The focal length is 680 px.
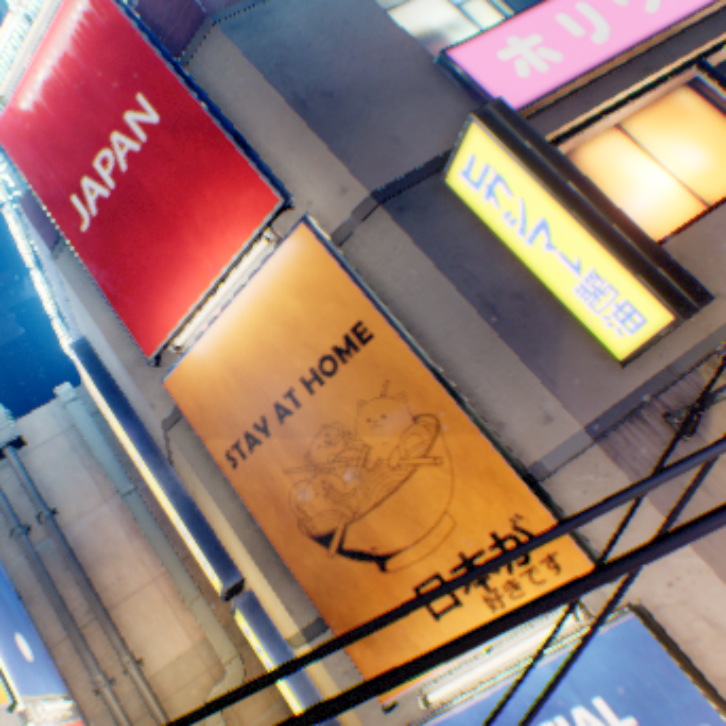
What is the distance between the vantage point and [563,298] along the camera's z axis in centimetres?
680

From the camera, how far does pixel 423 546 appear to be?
6744 mm

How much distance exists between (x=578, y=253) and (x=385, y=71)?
316 cm

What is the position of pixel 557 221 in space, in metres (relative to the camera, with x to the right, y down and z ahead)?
(1.62, -1.22, 6.38)

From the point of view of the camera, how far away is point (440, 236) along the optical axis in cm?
698

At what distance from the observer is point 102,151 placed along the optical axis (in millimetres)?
8170

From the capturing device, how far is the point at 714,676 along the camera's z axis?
19.8 ft

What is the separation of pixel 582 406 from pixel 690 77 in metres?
5.48

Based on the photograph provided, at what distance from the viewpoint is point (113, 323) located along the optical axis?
28.0 ft

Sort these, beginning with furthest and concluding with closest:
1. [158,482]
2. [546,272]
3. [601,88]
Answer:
[158,482] → [601,88] → [546,272]

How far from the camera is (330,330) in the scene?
704 centimetres

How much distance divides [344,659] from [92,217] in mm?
6116

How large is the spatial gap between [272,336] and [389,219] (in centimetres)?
170

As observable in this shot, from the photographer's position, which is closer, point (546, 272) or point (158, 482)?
point (546, 272)

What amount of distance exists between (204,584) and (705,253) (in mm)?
8320

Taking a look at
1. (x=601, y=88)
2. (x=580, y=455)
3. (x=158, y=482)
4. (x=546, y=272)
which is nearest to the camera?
(x=580, y=455)

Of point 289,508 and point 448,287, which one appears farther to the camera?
point 289,508

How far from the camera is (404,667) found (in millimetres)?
1536

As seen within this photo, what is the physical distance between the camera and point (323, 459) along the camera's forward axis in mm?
7136

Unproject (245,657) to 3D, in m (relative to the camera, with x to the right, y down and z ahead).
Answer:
(-1.91, 4.71, 10.55)

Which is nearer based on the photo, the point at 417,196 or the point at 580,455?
the point at 580,455

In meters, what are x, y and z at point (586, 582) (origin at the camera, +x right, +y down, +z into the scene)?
(0.46, 0.47, 1.55)

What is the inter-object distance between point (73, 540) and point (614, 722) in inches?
327
